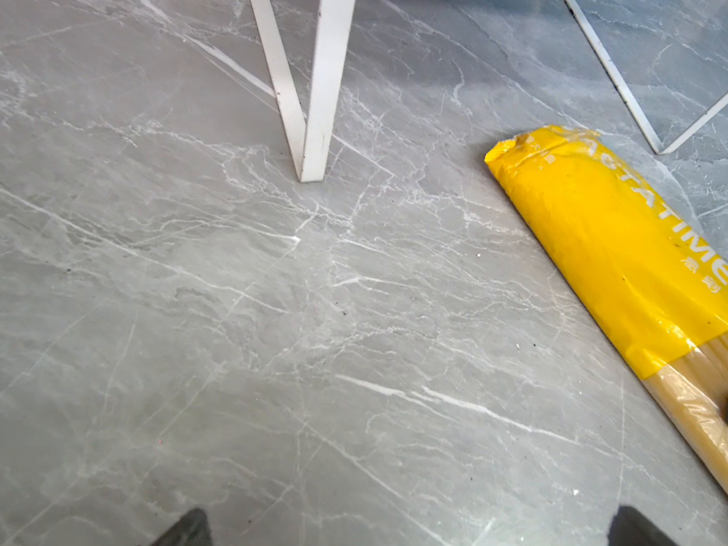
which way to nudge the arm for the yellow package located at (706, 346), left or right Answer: Right
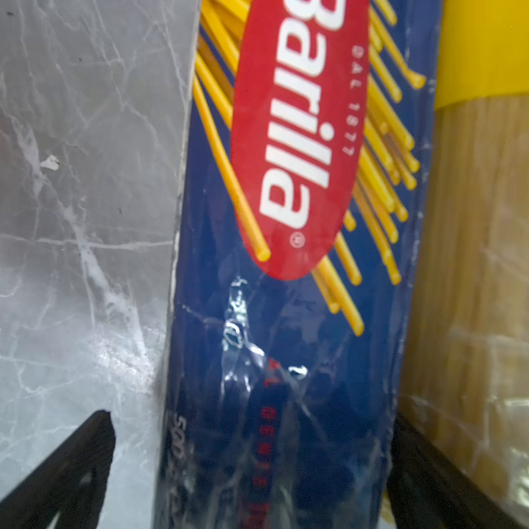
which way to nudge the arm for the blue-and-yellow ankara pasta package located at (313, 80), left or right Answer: Right
